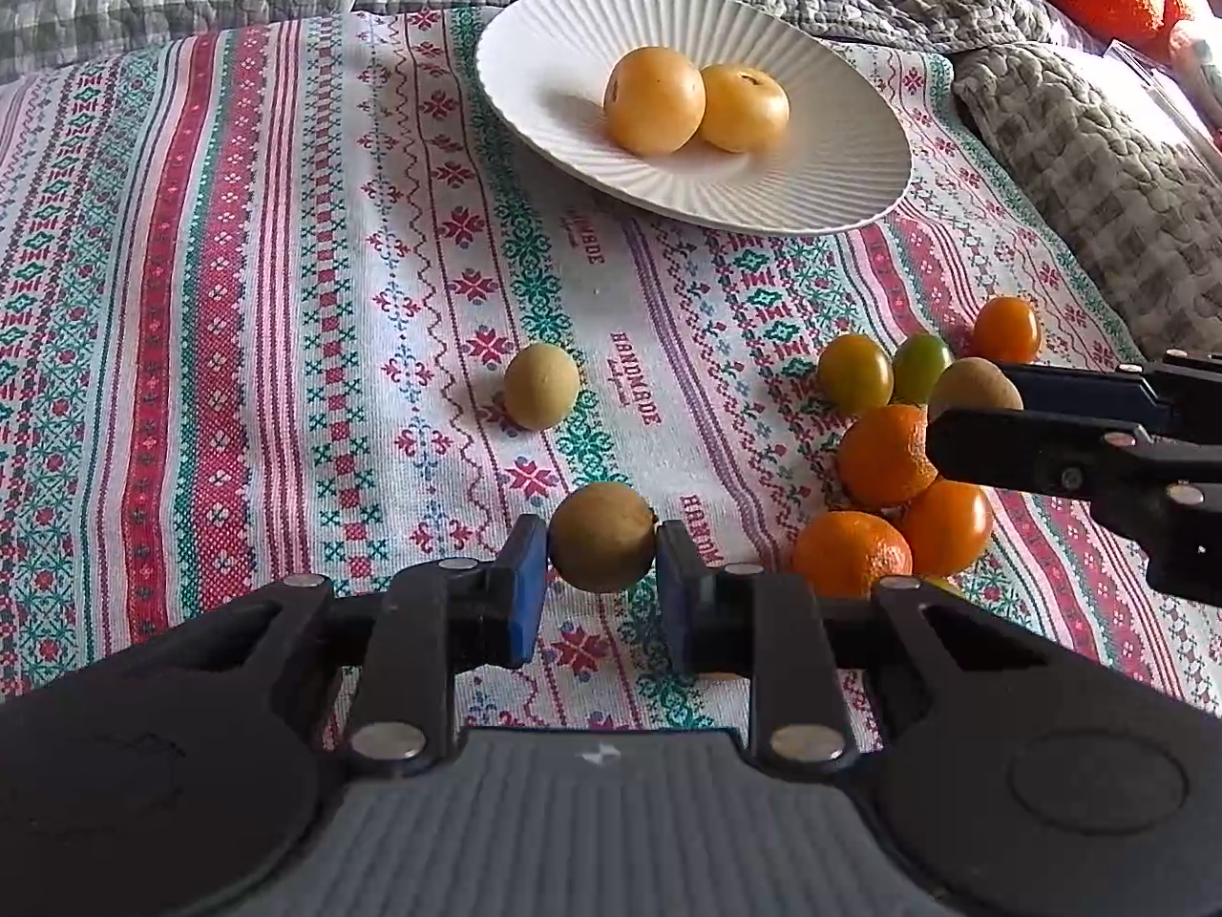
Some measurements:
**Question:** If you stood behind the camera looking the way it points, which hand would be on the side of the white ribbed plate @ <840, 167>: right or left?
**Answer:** Right

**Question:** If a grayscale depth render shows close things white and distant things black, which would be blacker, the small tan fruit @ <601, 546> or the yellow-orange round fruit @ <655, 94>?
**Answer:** The yellow-orange round fruit

